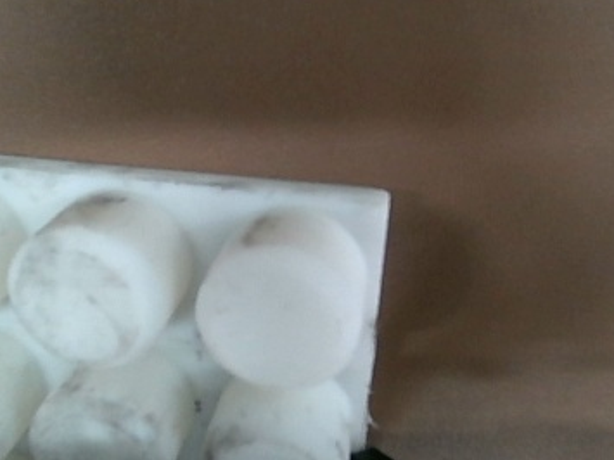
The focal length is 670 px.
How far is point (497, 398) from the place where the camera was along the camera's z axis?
0.153 metres

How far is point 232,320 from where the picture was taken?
0.382 ft

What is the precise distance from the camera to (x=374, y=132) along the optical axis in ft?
0.434

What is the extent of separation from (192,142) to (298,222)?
33mm

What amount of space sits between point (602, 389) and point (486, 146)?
6.3cm

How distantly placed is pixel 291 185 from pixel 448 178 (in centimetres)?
3.2

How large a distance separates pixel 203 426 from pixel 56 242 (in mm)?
50

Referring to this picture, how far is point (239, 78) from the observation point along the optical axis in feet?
0.433

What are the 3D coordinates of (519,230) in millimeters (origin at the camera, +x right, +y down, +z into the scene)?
(43, 0, 135)

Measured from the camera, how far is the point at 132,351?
0.397 feet

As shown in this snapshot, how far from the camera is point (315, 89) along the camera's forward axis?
5.14 inches

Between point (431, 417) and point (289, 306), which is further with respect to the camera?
point (431, 417)

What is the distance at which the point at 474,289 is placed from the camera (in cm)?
14.2

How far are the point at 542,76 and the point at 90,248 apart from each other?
0.284ft

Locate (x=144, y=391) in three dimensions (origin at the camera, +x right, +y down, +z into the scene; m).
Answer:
(-0.031, 0.031, 0.129)

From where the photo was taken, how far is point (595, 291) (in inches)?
5.43

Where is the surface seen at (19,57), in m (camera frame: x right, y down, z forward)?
(-0.058, -0.035, 0.135)

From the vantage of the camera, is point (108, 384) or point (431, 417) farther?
point (431, 417)

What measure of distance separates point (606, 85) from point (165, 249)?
8.7 centimetres

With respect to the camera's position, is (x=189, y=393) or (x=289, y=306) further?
(x=189, y=393)

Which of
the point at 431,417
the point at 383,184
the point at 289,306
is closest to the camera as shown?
the point at 289,306

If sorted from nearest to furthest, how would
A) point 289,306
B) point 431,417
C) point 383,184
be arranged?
1. point 289,306
2. point 383,184
3. point 431,417

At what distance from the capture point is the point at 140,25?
0.130 meters
